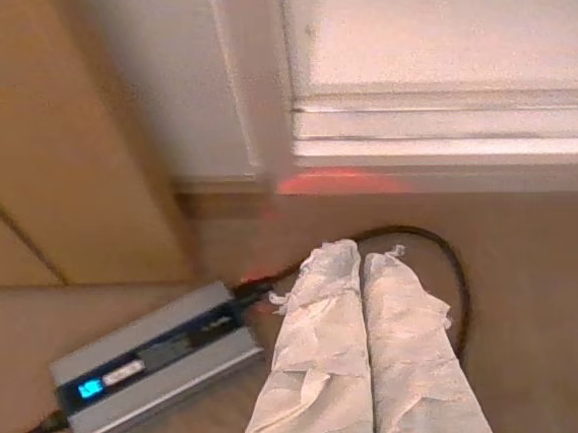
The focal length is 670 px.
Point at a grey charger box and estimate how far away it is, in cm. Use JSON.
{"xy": [133, 374], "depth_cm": 71.1}
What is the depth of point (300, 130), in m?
0.803
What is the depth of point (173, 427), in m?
0.739
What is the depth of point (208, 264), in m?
0.824
